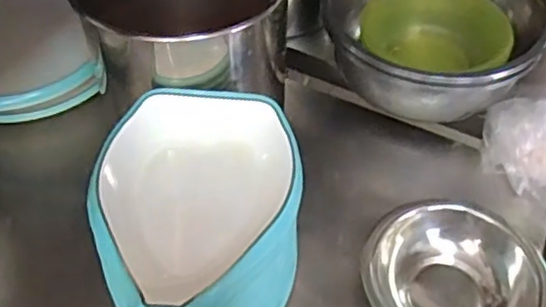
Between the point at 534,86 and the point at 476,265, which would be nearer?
the point at 476,265

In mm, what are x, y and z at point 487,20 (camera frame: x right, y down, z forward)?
(262, -163, 765)

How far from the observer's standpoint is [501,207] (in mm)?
729

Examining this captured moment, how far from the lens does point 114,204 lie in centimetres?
49.8

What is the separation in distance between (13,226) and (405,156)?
0.476 meters

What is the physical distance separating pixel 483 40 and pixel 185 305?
53.5 centimetres

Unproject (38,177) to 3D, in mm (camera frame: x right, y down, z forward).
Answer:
(-277, 28, 754)

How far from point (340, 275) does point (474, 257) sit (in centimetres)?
13.5

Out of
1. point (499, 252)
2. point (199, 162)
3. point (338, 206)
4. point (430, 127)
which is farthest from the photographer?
point (430, 127)

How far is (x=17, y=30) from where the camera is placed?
0.815 metres

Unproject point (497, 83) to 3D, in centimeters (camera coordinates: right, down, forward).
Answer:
(25.9, -8.1, 72.5)

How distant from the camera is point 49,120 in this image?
2.515ft

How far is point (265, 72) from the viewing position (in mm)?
686

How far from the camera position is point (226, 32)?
0.622 meters

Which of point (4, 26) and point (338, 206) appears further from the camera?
point (4, 26)

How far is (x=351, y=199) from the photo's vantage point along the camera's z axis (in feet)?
2.391

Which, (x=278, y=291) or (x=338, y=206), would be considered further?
(x=338, y=206)

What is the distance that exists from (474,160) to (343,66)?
19.5cm

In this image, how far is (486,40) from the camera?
0.772 meters

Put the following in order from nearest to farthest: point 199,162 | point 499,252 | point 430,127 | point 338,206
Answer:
point 199,162, point 499,252, point 338,206, point 430,127

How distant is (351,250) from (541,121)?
0.250 metres

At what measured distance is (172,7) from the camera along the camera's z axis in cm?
69.0

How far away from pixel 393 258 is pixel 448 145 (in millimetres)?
223
